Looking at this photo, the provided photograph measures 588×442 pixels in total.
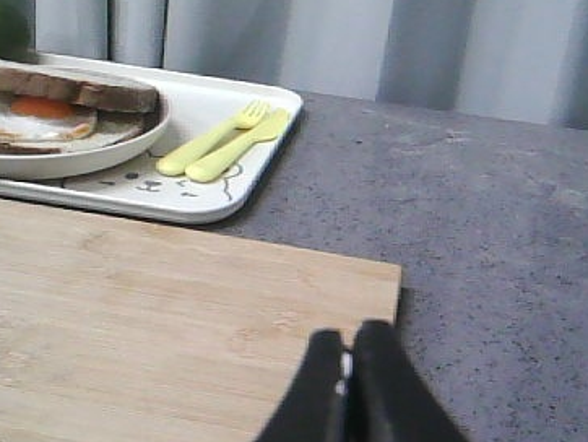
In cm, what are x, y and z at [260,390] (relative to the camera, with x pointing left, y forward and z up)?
(1.4, 35.1, -7.3)

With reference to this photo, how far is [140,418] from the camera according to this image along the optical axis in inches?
13.12

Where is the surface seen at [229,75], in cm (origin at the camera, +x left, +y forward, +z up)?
(6.7, 83.5, 15.2)

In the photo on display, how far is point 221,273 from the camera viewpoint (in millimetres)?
433

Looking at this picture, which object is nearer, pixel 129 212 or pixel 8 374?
pixel 8 374

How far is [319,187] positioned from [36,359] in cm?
26.8

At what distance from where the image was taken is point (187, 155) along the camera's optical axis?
59.1cm

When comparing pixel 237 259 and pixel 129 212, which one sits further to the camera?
pixel 129 212

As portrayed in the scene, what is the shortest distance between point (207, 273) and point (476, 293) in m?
0.157

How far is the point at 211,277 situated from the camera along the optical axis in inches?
16.88

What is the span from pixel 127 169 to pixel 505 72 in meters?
0.397

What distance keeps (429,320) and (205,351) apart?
130mm

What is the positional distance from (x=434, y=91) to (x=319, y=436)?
0.746 metres

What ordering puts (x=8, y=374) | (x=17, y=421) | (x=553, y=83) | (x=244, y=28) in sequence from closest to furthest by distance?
1. (x=17, y=421)
2. (x=8, y=374)
3. (x=553, y=83)
4. (x=244, y=28)

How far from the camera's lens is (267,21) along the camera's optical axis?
81.6 cm

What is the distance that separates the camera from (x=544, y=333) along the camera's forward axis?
434mm

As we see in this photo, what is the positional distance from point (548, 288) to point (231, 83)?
1.228 feet

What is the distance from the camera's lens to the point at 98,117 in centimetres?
59.7

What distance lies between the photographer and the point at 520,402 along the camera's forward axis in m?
0.381

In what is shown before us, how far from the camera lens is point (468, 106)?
0.803 meters

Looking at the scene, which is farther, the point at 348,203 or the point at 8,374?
the point at 348,203

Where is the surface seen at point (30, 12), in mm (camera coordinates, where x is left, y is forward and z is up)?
(274, 842, 218)

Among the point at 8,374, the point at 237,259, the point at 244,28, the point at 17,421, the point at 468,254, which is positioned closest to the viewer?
the point at 17,421
